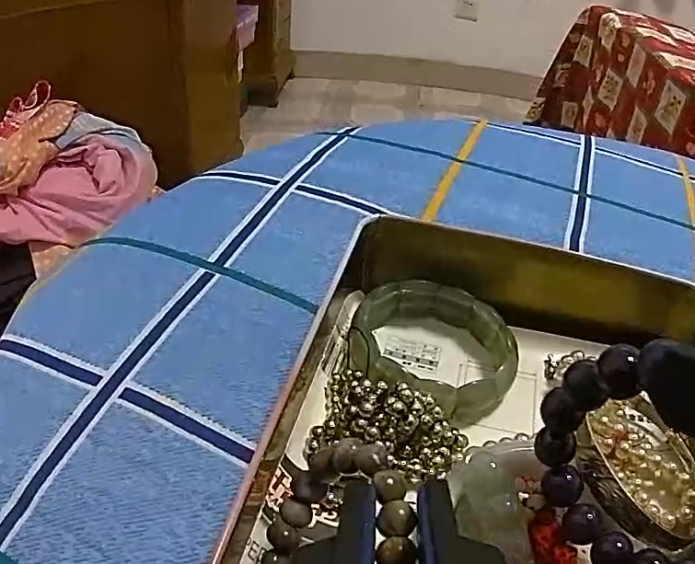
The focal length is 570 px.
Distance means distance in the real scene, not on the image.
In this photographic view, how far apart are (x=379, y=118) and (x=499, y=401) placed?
182.3 centimetres

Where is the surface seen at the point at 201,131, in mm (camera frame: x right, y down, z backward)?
(-327, -341, -1209)

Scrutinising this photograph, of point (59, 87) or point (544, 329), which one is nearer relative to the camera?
point (544, 329)

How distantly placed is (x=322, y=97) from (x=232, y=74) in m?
0.767

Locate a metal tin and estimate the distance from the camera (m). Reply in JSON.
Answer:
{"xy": [531, 270], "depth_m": 0.224}

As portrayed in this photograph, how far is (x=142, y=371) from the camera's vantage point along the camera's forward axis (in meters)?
0.203

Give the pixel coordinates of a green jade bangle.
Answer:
[430, 319]

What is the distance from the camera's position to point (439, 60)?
2.132 metres

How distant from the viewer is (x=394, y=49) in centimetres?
213.2

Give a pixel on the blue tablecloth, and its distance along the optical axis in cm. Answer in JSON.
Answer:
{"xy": [90, 473], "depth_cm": 16.7}

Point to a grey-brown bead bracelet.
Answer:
(337, 463)

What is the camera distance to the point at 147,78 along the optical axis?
1.062 metres

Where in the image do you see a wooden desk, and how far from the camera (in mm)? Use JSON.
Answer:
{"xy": [116, 21], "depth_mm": 982}

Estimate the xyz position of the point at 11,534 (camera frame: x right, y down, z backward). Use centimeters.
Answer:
(-11.0, 7.6, -14.5)

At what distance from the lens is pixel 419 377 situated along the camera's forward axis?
196 mm

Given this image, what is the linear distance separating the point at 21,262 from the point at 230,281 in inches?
35.05

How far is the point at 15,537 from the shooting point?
0.475 feet

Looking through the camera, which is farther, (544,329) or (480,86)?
(480,86)

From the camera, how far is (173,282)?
244mm

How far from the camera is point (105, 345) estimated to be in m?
0.213

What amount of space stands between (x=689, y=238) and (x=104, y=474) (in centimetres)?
33.3

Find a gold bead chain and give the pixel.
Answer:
(394, 403)

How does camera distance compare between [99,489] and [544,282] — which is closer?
[99,489]
